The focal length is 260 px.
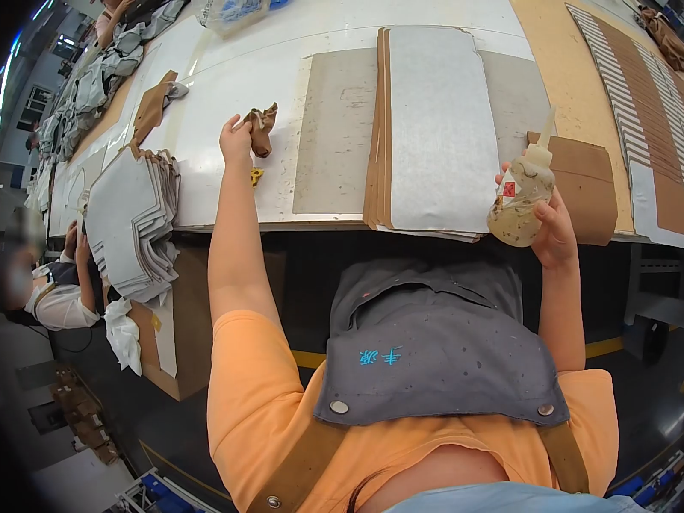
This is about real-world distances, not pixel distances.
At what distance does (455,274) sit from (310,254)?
54.11 inches

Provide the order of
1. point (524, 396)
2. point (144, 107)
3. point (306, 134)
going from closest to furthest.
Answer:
point (524, 396), point (306, 134), point (144, 107)

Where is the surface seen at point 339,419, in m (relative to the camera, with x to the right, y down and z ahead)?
(-0.004, 0.121, 0.169)

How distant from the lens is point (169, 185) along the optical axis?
476 mm

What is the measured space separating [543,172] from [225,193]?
412mm

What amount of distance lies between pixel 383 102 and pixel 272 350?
40.9cm

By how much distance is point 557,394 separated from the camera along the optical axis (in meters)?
0.149

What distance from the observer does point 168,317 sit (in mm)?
570

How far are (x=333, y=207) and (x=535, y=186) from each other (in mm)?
310

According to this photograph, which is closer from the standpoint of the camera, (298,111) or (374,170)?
(374,170)

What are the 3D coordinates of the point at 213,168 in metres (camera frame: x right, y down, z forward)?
(-0.284, -0.189, 0.506)

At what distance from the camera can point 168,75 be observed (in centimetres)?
53.1

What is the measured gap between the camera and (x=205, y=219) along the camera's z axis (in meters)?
0.510

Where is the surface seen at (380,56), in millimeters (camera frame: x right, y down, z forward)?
(66, -383, 393)

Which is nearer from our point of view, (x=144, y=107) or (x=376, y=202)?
(x=376, y=202)

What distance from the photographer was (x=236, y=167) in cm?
36.9

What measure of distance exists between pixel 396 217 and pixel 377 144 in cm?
12.7

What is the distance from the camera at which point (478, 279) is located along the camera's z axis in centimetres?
44.6

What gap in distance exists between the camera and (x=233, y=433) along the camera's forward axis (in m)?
0.152

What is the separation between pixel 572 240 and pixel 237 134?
506 millimetres

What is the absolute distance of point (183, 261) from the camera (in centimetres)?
56.3

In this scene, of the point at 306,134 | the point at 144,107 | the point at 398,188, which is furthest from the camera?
the point at 144,107

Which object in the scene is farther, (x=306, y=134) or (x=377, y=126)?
(x=306, y=134)
